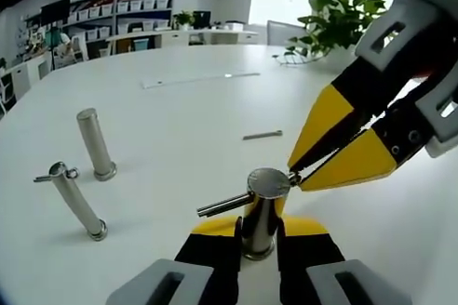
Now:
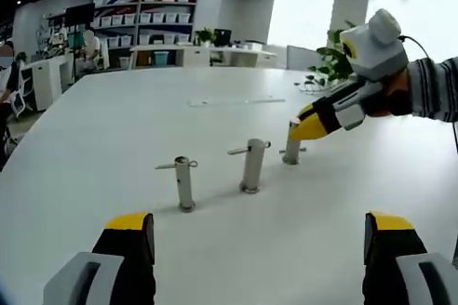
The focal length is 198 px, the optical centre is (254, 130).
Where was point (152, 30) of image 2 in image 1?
[130, 18]
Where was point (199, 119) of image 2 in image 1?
[147, 102]
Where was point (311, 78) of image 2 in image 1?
[292, 49]
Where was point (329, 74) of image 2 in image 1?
[312, 45]
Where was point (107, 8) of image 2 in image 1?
[84, 2]
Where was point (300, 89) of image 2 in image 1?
[279, 62]
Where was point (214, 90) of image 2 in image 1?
[177, 68]
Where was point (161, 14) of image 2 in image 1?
[139, 1]
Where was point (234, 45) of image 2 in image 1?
[214, 26]
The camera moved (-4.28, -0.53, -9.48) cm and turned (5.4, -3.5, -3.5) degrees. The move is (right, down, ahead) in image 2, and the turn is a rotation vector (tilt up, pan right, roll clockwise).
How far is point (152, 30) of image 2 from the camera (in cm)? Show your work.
Match in image 1: (130, 18)
Lens distortion: too large to triangulate
Estimated depth ≈ 402.7 cm
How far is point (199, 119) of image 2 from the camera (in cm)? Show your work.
Match in image 1: (147, 102)
Lens distortion: too large to triangulate
Estimated depth ≈ 39.7 cm
